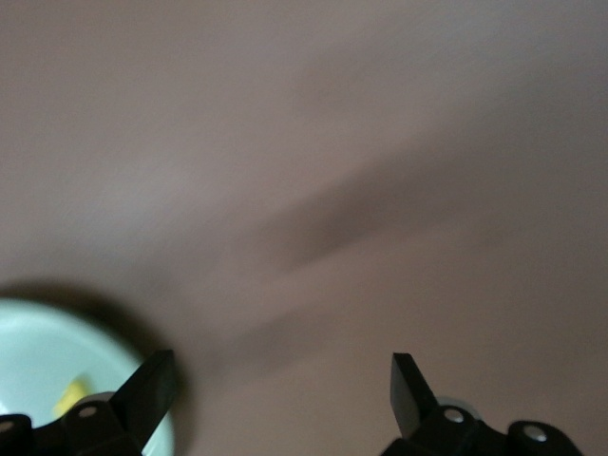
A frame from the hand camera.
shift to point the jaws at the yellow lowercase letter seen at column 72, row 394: Left: 6.2 inches; down: 2.5 inches
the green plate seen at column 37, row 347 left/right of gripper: Left
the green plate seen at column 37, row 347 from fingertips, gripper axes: Left: 7.1 inches; down: 1.1 inches; forward: 3.6 inches
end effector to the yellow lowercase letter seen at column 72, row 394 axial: 3.6 inches
